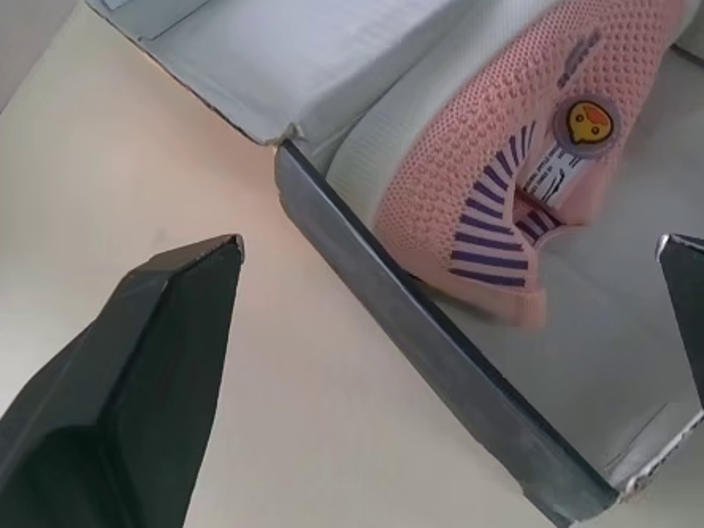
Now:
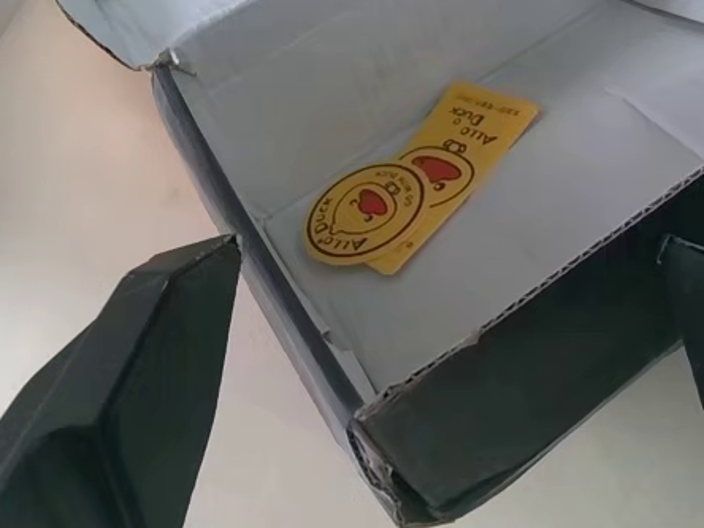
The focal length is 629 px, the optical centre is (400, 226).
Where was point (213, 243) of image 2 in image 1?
on the gripper
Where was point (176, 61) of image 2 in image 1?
moved
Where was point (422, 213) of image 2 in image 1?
moved
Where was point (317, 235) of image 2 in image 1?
moved
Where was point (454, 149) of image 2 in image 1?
moved
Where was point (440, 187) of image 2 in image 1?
moved
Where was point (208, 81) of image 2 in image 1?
moved
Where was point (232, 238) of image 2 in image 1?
on the gripper
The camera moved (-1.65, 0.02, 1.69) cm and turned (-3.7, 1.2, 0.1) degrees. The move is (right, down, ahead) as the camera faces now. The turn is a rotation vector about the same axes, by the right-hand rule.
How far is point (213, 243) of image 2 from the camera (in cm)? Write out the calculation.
Same point in image 1: it moves with the camera, so can't triangulate
Depth ≈ 9.1 cm
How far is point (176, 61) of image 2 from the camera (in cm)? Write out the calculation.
Same point in image 1: it moved, so can't triangulate
Depth ≈ 17.5 cm
